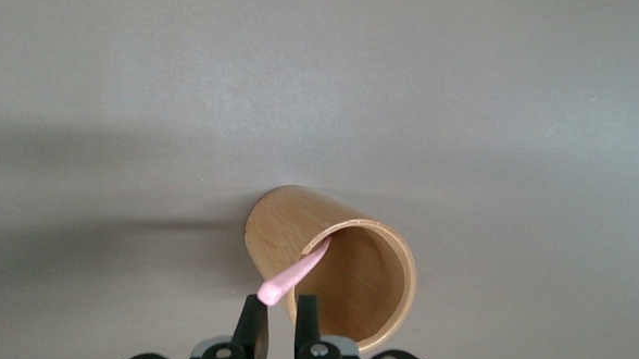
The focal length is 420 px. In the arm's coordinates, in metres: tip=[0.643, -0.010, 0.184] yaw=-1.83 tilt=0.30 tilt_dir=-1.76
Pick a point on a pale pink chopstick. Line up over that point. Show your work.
Pale pink chopstick: pixel (275, 287)
Spot straight below the gripper: (226, 220)
Offset right in the picture ≈ -0.002 m
Offset up in the picture ≈ 0.012 m (measured in the arm's xy plane; from this camera angle, the point appears below the landing spot)
Picture right, in the arm's axes = (cos(yaw), sin(yaw)) = (cos(-1.83), sin(-1.83)) = (-0.256, -0.967)
Picture up, in the arm's axes = (-sin(yaw), cos(yaw)) = (0.967, -0.256)
Move = offset right * picture right + offset up * picture up = -0.002 * (-0.256, -0.967) + 0.012 * (0.967, -0.256) = (0.012, -0.001) m
New position = tip + move = (0.643, -0.010) + (0.012, -0.001) = (0.655, -0.011) m
Length of the move = sqrt(0.012^2 + (-0.001)^2) = 0.012 m
Lined up before the move (within 0.02 m)? 0.012 < 0.02, so yes
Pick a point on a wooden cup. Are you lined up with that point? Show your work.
Wooden cup: pixel (362, 282)
Spot straight below the gripper: (226, 220)
Offset right in the picture ≈ 0.081 m
Offset up in the picture ≈ -0.032 m
Picture right, in the arm's axes = (cos(yaw), sin(yaw)) = (cos(-1.83), sin(-1.83)) = (-0.256, -0.967)
Picture up, in the arm's axes = (-sin(yaw), cos(yaw)) = (0.967, -0.256)
Move = offset right * picture right + offset up * picture up = 0.081 * (-0.256, -0.967) + (-0.032) * (0.967, -0.256) = (-0.052, -0.070) m
New position = tip + move = (0.643, -0.010) + (-0.052, -0.070) = (0.591, -0.080) m
Length of the move = sqrt((-0.052)^2 + (-0.070)^2) = 0.087 m
Lined up (within 0.02 m)? 0.087 >= 0.02, so no
